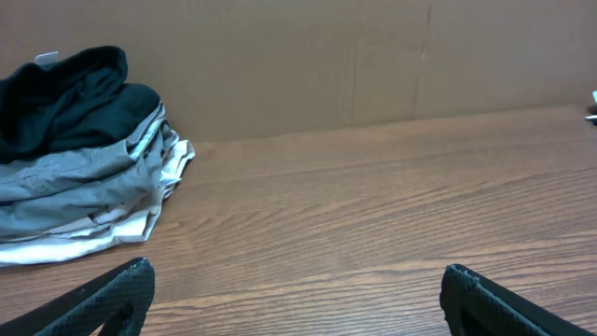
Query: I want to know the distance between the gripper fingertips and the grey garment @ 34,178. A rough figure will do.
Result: 36 centimetres from the fingertips.
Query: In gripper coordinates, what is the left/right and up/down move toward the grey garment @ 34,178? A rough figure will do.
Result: It's 28 centimetres left and 8 centimetres down.
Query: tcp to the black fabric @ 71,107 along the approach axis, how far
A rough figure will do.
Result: 30 centimetres or so.
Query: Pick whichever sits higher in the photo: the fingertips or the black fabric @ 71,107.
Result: In the photo, the black fabric @ 71,107 appears higher than the fingertips.
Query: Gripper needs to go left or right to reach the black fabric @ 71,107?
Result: The answer is left.
